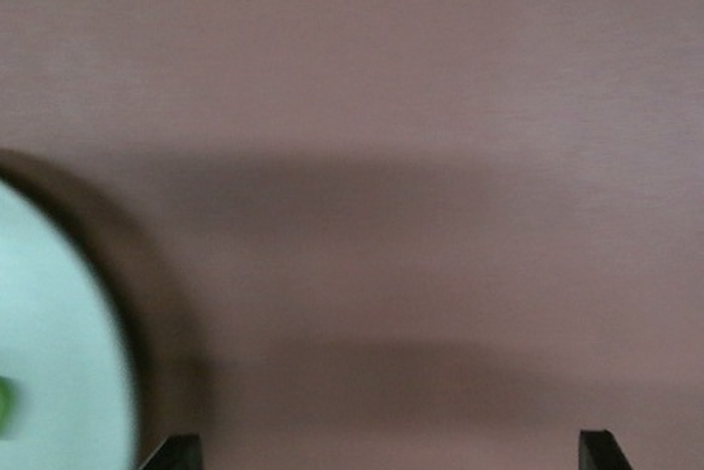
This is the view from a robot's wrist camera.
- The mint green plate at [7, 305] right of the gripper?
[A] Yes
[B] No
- B
